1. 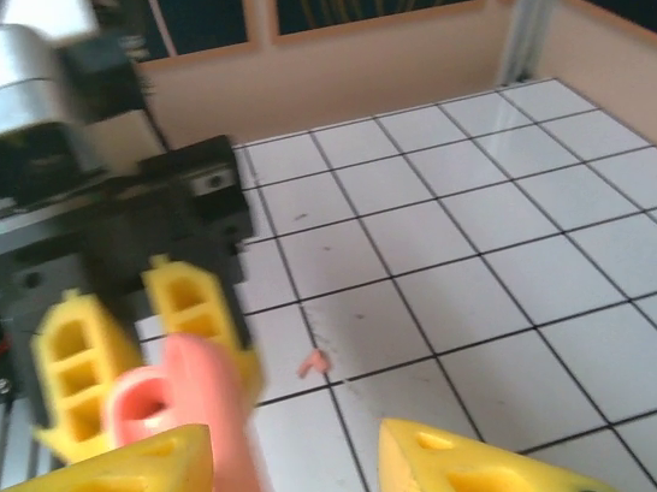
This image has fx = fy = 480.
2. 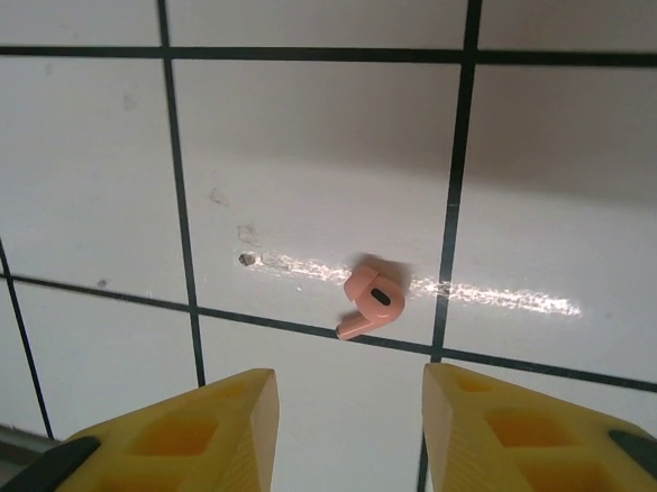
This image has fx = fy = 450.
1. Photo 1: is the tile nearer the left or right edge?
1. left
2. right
2.
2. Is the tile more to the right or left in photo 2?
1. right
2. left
2.
